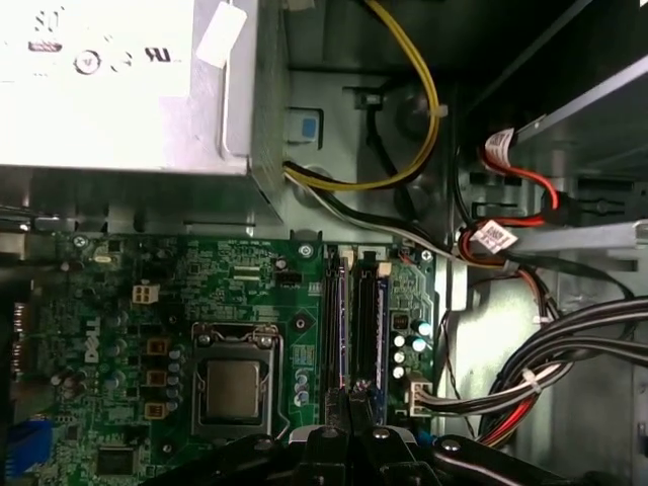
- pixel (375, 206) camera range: 0.252 meters
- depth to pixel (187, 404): 0.233 meters
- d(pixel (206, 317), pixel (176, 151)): 0.157 meters
